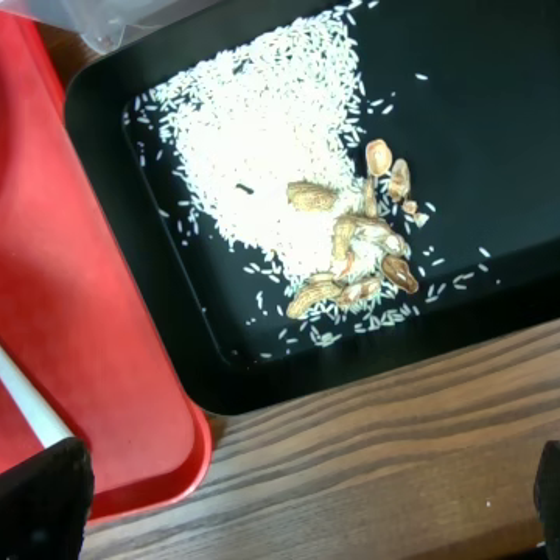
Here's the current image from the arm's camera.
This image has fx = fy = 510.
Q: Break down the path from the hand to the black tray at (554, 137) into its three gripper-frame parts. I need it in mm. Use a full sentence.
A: The black tray is 120 mm right, 31 mm up and 187 mm forward.
